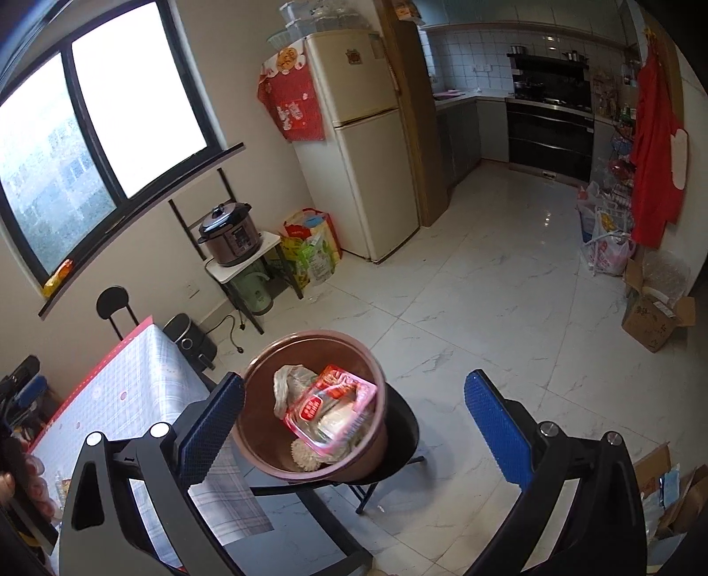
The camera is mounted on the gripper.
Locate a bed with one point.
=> No bed in view
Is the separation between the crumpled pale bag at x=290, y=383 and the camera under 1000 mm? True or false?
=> True
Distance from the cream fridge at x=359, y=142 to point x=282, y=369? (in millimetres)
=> 1147
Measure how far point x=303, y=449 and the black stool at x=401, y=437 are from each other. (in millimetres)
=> 241
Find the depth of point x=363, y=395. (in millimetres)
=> 403
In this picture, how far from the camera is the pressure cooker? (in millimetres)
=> 1149
